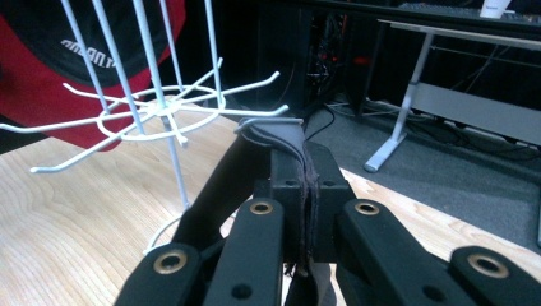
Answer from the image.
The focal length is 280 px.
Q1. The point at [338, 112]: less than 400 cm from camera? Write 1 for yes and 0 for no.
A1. 1

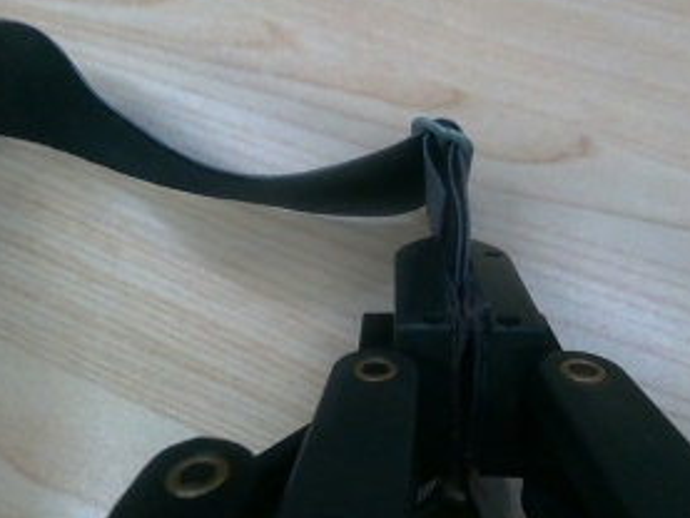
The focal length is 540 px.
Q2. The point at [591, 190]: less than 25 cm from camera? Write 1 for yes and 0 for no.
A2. 1

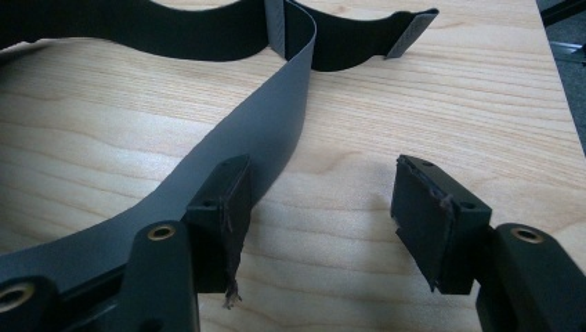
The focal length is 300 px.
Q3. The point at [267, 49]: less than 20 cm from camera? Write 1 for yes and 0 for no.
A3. 1

